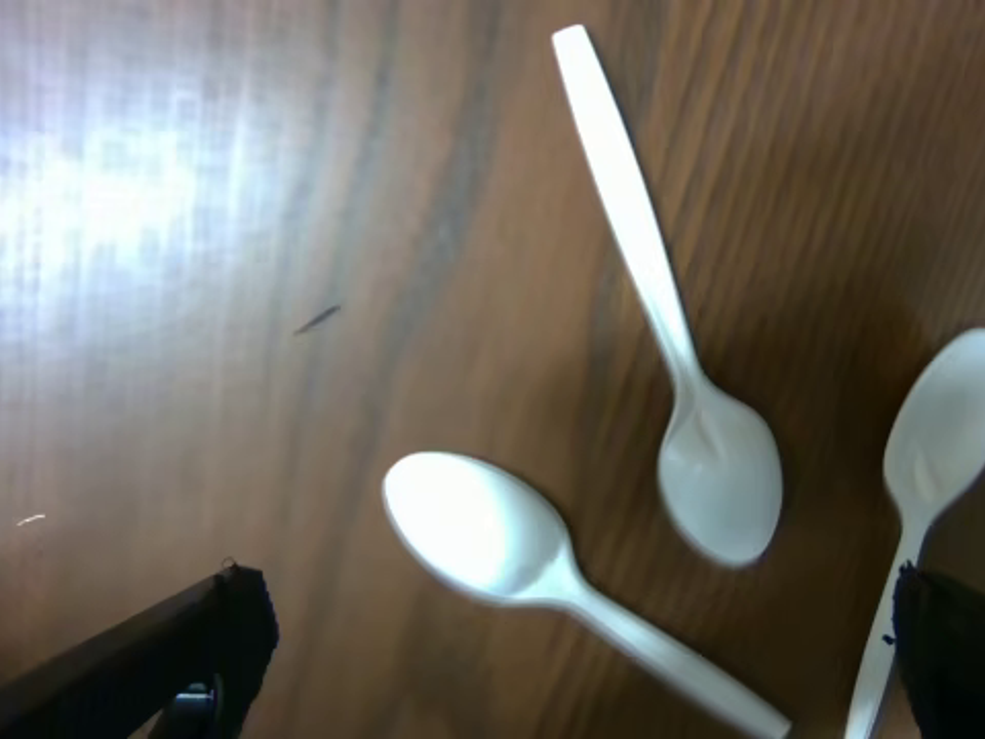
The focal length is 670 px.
Does the white spoon at [947, 432] appear on the left or right relative to the tool tip? right
tcp to the white spoon at [947, 432] along the approach axis, how far
(Unit: cm) Roughly is fine. Digits only. 11
